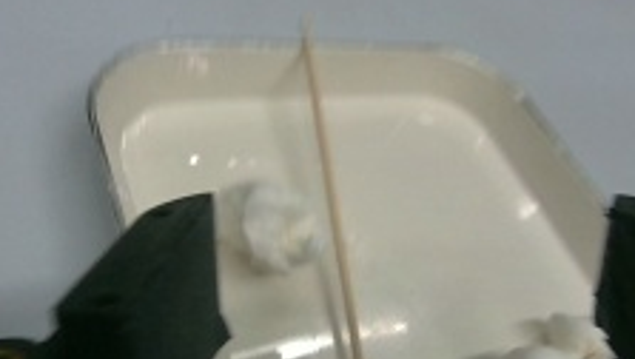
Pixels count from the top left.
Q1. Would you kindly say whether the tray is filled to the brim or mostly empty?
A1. The tray is mostly empty.

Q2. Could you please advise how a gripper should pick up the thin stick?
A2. Pinch it gently around its shaft.

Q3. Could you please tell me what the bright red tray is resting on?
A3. The tray is actually cream or off-white, and it rests on a plain grayish-blue surface.

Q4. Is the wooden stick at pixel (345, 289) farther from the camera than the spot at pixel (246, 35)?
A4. No.

